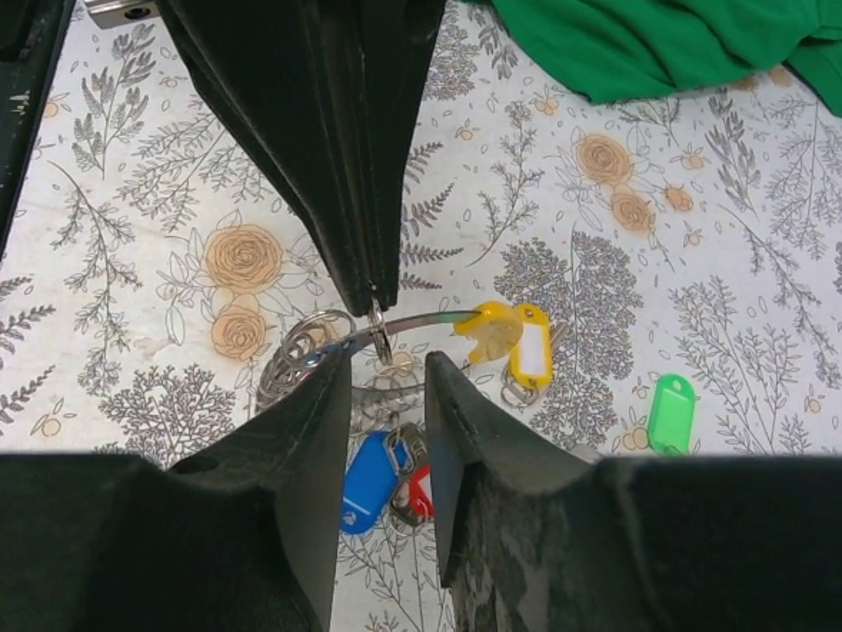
If the arm swaps the places of the blue tag @ <370, 482> and the yellow tag @ <532, 353>, which way does the blue tag @ <370, 482> travel in the image, left or right? Right.
If this image were shown on a transparent display and viewed from its back, is the yellow tag @ <532, 353> to the left or right of the blue tag @ <370, 482>? Left.
